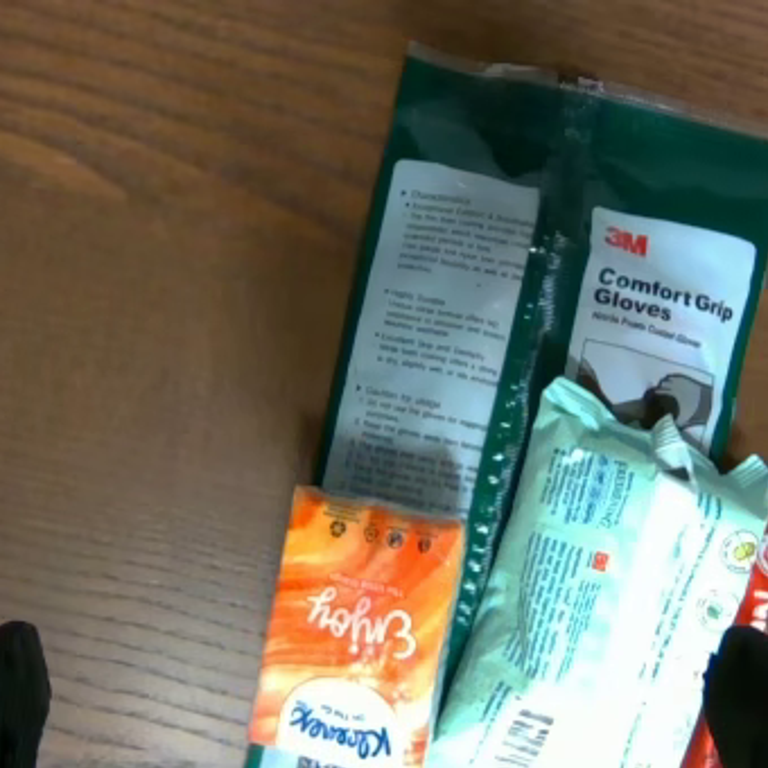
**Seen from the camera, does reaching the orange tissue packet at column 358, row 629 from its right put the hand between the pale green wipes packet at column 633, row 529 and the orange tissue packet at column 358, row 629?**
Yes

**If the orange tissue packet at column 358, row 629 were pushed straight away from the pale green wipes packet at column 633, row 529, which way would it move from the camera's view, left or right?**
Left

